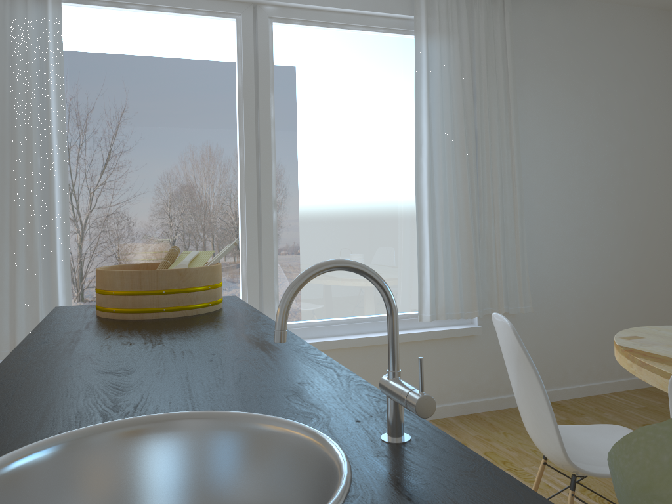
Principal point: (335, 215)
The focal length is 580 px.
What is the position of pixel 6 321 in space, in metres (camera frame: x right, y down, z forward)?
(-1.53, 0.49, 2.69)

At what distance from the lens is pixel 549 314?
3.84 metres

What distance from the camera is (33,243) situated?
9.00 ft

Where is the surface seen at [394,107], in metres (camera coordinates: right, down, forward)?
(0.36, -0.67, 3.60)

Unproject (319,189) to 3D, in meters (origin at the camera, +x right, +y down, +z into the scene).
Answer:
(-0.10, -0.15, 3.43)

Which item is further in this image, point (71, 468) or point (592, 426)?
point (592, 426)

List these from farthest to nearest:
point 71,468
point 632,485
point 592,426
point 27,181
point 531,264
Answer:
point 531,264 → point 27,181 → point 592,426 → point 71,468 → point 632,485

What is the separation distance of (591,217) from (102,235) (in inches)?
123

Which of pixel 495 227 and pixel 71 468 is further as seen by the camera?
pixel 495 227

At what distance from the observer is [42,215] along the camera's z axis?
2.82 m

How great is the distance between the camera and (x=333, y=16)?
344 cm

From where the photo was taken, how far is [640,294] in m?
4.10

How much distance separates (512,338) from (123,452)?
4.27ft

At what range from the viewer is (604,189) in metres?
4.01

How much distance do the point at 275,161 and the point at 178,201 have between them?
1.93ft

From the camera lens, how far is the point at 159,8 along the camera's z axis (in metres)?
3.13

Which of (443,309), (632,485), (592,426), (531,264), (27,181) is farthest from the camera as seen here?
(531,264)

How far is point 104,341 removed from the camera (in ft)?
4.33

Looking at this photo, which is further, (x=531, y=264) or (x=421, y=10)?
(x=531, y=264)

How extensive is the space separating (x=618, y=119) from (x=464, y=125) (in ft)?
4.28

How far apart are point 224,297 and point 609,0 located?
3483 millimetres

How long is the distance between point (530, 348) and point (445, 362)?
0.63m

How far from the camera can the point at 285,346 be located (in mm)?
1217
